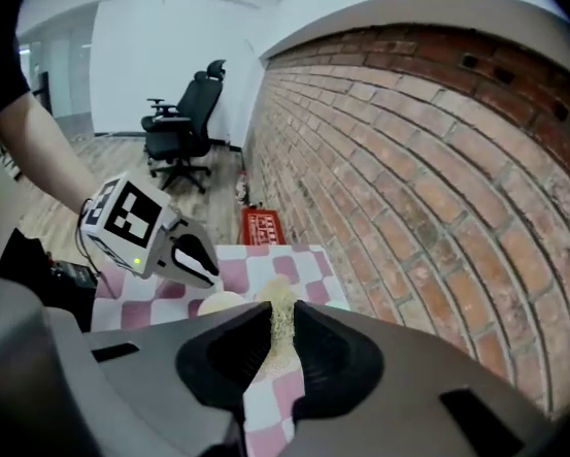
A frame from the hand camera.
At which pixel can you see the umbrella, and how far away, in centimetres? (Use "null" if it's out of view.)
null

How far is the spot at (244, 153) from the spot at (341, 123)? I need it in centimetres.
198.2 cm

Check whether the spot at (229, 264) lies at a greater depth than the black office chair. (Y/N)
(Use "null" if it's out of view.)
N

